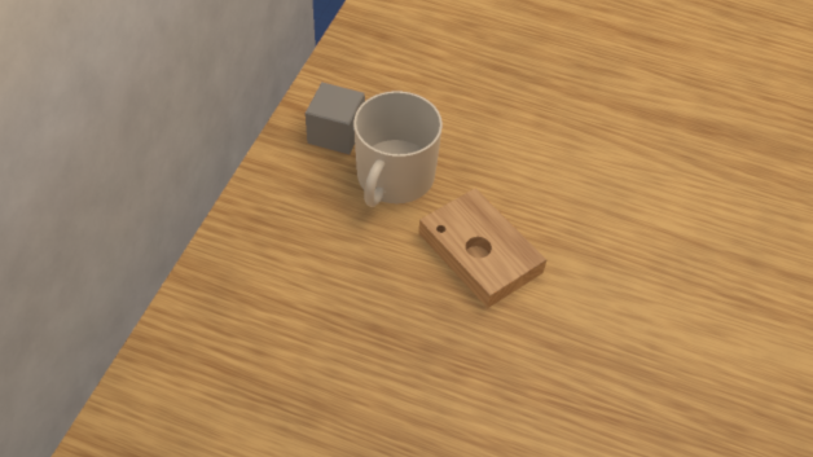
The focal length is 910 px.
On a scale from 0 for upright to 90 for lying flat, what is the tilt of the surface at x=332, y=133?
~0°
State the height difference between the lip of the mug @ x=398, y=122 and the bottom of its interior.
~67 mm
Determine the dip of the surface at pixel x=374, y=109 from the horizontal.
~89°
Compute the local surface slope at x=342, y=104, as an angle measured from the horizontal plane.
~0°
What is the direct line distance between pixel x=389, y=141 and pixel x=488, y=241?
~170 mm
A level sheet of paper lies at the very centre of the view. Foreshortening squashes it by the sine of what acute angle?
~53°
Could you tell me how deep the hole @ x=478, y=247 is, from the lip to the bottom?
~16 mm
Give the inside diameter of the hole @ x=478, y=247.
~26 mm
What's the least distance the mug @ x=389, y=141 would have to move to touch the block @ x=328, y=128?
~12 mm
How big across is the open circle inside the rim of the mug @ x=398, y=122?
~82 mm
